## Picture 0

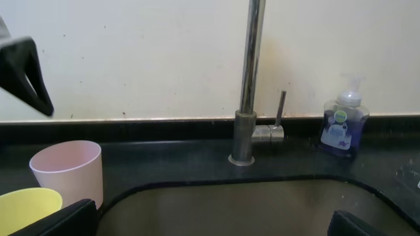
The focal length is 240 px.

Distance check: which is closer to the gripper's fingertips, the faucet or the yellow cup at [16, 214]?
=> The yellow cup.
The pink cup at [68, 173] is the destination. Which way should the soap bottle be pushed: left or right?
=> Left.
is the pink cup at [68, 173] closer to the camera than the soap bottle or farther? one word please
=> Closer.
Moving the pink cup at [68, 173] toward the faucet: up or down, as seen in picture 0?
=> Up.
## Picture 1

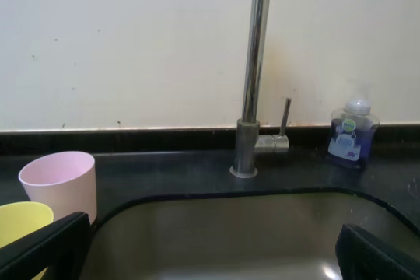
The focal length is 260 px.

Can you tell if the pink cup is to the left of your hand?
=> Yep.
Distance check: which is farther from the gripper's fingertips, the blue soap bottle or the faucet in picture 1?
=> The blue soap bottle.
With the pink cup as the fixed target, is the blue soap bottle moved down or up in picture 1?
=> Down.
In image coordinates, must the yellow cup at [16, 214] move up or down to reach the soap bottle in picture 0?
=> Up.
